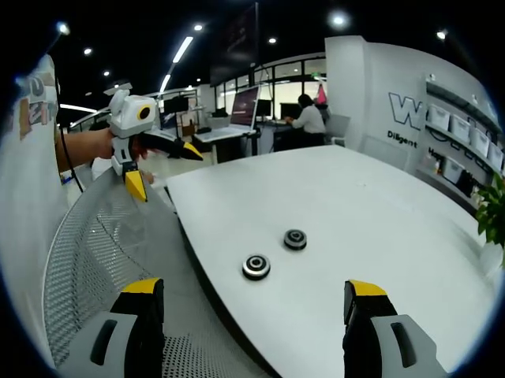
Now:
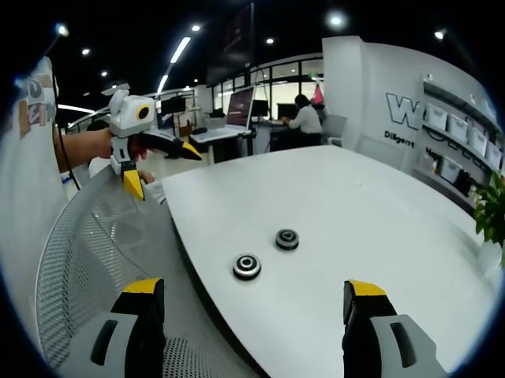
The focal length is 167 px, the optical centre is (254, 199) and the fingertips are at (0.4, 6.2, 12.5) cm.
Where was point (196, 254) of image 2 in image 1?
[203, 254]
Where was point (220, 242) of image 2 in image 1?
[228, 243]
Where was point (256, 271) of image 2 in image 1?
[265, 271]
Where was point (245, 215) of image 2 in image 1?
[252, 215]
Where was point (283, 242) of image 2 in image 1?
[292, 242]
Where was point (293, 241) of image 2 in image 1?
[301, 241]
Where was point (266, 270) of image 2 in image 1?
[275, 270]
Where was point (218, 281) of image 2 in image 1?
[227, 281]
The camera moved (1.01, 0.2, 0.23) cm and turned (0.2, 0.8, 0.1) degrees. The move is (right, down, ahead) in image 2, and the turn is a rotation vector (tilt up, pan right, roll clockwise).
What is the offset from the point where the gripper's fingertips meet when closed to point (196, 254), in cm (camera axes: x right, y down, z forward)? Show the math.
In image 1: (203, 254)
Lens distortion: small
With the camera's turn undone = (203, 254) rotated by (-0.2, -0.8, -0.1) degrees = (200, 255)
Disparity in x = 200 − 196 = 4 px, too small to triangulate
Depth by eye ≈ 27.2 cm
Right of the camera ≈ -10.3 cm
Down from the camera ≈ 9.7 cm
Offset = (right, down, depth) − fingertips = (-10.3, 9.7, 27.2) − (0.4, 6.2, 12.5) = (-10.7, 3.5, 14.7) cm
Would the fingertips close on that exact spot? no
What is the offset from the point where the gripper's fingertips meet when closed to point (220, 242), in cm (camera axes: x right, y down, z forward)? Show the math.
In image 1: (228, 243)
Lens distortion: small
With the camera's turn undone = (228, 243) rotated by (-0.2, -0.8, -0.1) degrees = (226, 244)
Disparity in x = 226 − 220 = 6 px, too small to triangulate
Depth by eye ≈ 30.1 cm
Right of the camera ≈ -6.3 cm
Down from the camera ≈ 8.1 cm
Offset = (right, down, depth) − fingertips = (-6.3, 8.1, 30.1) − (0.4, 6.2, 12.5) = (-6.7, 1.9, 17.6) cm
Would the fingertips close on that exact spot? no
